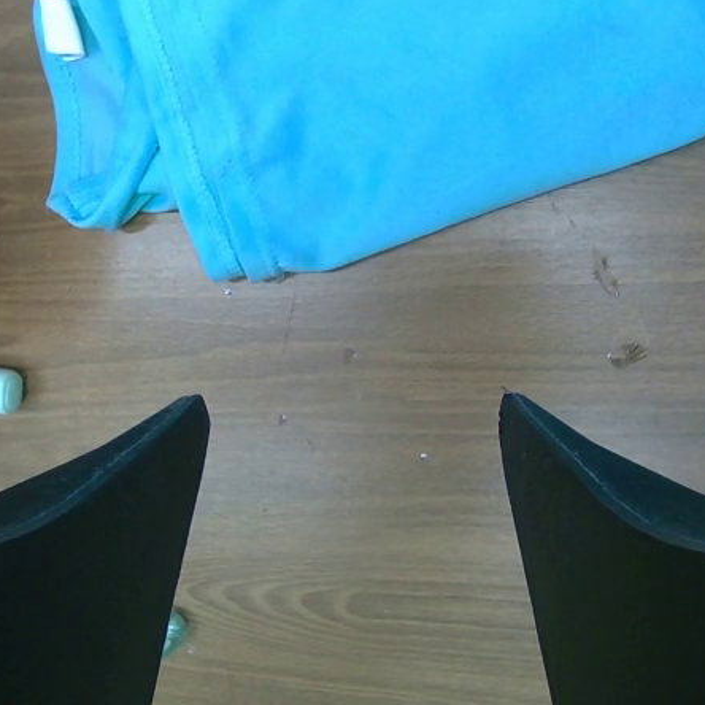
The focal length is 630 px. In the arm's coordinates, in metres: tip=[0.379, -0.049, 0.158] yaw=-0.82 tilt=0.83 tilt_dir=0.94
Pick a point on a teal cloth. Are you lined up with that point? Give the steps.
Teal cloth: at (404, 86)
Going straight down, the gripper lands at: (426, 350)
Offset right in the picture ≈ -0.005 m
Offset up in the picture ≈ 0.114 m
Picture right, in the arm's axes = (cos(yaw), sin(yaw)) = (cos(-0.82), sin(-0.82)) = (0.682, -0.731)
Picture up, in the arm's axes = (-sin(yaw), cos(yaw)) = (0.731, 0.682)
Move = offset right × picture right + offset up × picture up = -0.005 × (0.682, -0.731) + 0.114 × (0.731, 0.682) = (0.080, 0.081) m
Goal = tip + move = (0.379, -0.049) + (0.080, 0.081) = (0.459, 0.032) m
Length of the move = √(0.080² + 0.081²) = 0.114 m
Lined up (within 0.02 m)? 0.114 ≥ 0.02, so no
